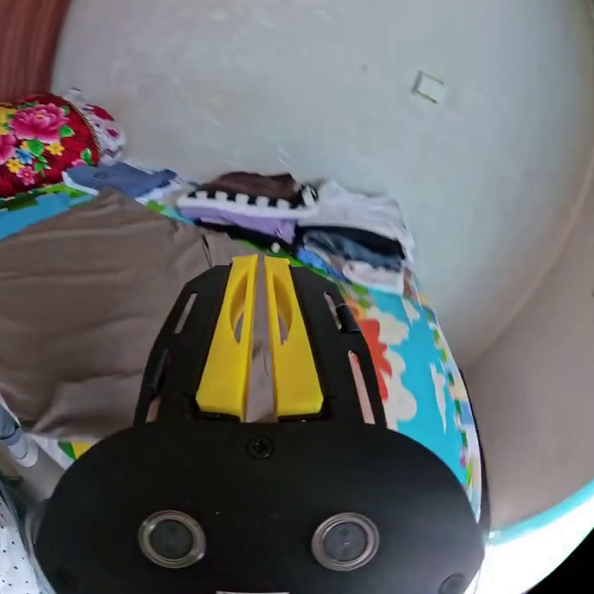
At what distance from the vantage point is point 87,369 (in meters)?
0.295

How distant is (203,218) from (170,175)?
1.218 ft

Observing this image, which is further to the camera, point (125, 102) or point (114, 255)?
point (125, 102)

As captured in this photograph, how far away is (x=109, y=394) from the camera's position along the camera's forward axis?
28.2 cm

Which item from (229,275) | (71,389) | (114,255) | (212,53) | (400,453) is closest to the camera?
(400,453)

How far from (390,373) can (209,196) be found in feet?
2.523

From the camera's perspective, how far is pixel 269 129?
890 millimetres

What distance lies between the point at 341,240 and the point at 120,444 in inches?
29.36

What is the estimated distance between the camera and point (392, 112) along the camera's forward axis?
0.781 m

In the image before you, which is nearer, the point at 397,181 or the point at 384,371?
the point at 384,371

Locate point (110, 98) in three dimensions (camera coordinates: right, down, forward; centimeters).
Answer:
(-101.8, -108.9, 78.4)

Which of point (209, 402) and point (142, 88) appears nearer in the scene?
point (209, 402)

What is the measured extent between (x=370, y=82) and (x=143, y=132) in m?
1.147

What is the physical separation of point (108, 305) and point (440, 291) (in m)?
1.471

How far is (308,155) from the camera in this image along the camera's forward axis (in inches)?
37.17

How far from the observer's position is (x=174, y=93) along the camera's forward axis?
794mm

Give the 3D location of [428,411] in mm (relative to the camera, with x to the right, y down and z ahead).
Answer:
(297, 261, 485)

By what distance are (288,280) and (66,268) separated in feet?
2.017

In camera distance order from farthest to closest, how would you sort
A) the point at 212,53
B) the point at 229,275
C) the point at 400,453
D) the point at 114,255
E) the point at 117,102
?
the point at 117,102, the point at 212,53, the point at 114,255, the point at 229,275, the point at 400,453

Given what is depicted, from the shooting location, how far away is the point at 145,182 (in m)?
0.790

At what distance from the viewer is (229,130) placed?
2.965 feet

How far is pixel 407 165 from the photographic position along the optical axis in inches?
35.75

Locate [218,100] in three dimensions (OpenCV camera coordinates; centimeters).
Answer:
(-32.8, -87.8, 82.0)
